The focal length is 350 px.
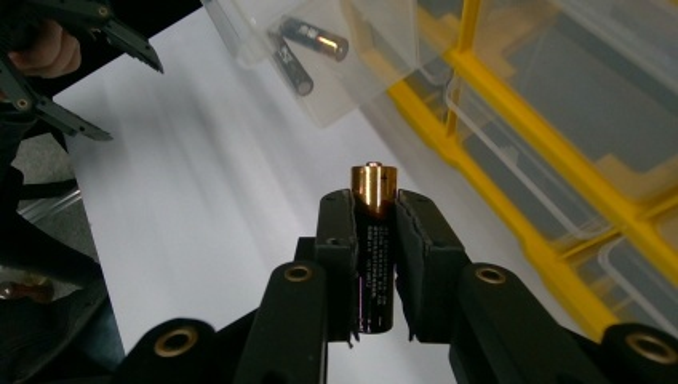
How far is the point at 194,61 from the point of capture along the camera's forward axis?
419 mm

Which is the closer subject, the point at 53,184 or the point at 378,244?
the point at 378,244

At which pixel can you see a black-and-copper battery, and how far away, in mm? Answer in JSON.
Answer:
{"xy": [376, 272], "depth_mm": 90}

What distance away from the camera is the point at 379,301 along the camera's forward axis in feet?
0.290

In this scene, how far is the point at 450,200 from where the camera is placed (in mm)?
292

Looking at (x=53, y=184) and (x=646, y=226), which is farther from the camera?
(x=53, y=184)

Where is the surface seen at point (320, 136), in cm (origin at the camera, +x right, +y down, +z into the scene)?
(-1.8, -5.4, 34.3)

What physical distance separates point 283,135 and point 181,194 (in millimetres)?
121

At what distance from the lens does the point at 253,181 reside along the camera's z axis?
34.1 centimetres

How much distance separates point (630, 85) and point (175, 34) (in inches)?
18.77

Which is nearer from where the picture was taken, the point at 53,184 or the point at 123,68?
the point at 123,68

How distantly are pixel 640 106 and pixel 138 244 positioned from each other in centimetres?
38.5

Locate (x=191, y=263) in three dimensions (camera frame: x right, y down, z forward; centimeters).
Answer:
(-13.8, 6.7, 32.4)

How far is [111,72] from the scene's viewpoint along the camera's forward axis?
44.1cm

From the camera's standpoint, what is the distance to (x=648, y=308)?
0.165 metres

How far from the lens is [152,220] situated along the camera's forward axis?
0.349 m

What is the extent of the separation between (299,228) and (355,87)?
15.7 cm

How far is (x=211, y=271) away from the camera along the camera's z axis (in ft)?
1.037
